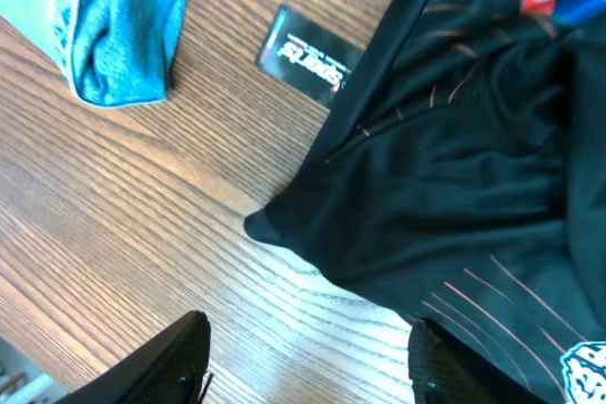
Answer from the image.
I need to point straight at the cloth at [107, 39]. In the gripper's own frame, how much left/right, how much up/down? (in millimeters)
94 millimeters to the left and 67 millimeters up

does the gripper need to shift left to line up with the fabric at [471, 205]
No

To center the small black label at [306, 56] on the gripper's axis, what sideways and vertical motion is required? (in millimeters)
2 millimeters to the left and 59 millimeters up

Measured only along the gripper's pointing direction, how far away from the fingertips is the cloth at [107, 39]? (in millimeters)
About 111 millimeters

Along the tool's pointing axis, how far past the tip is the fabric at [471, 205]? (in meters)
About 0.074 meters

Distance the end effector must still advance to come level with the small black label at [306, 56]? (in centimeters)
About 11.1 centimeters

